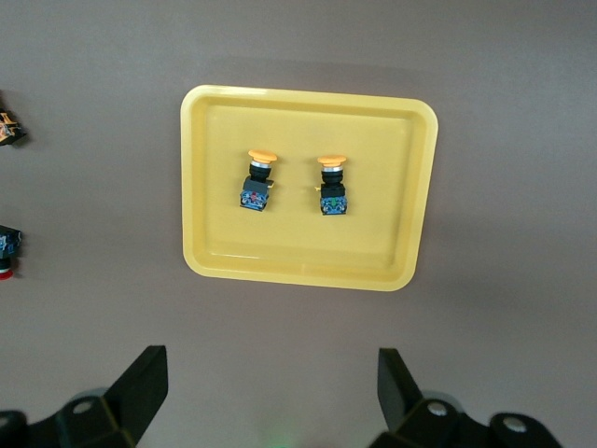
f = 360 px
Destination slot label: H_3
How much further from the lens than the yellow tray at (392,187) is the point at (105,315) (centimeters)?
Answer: 7.7 centimetres
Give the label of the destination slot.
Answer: The destination slot is labelled H_3.
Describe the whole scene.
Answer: A yellow rectangular tray sits on a plain grey surface, holding two small dark parts with orange round tops and blue ends. Two more small parts are partly visible at the left edge, and black gripper fingers reach in from the bottom corners.
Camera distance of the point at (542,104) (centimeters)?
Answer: 47.1 centimetres
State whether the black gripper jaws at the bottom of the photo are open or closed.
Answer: Open, spread apart
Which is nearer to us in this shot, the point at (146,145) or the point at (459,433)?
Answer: The point at (459,433)
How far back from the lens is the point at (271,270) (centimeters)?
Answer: 53.2 centimetres
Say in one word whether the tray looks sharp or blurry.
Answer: Sharp
